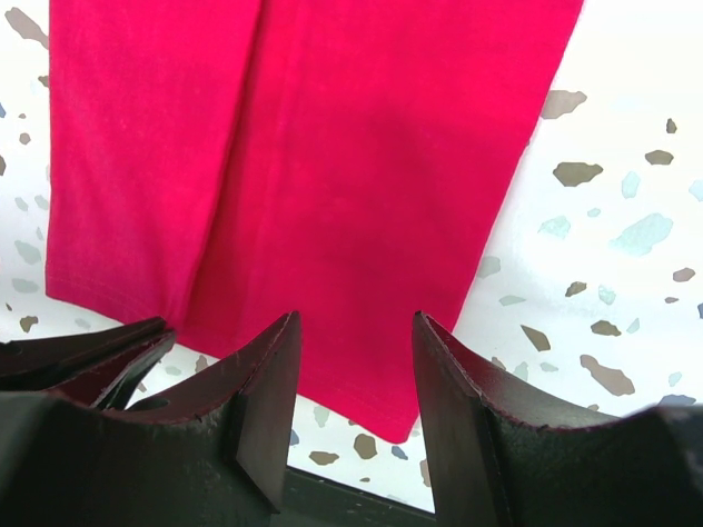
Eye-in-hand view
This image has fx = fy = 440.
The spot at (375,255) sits 0.218 metres from the camera.
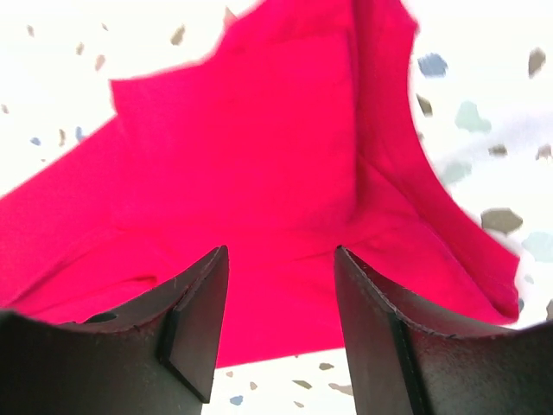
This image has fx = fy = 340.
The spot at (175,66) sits 0.238 metres from the camera.
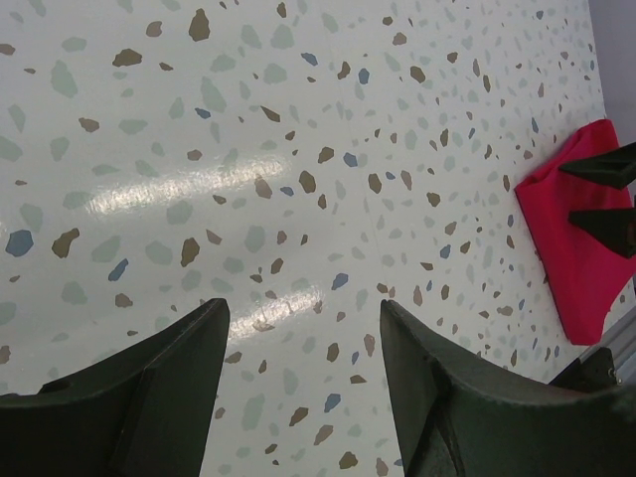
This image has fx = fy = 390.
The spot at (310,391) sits 0.318 metres from the camera.
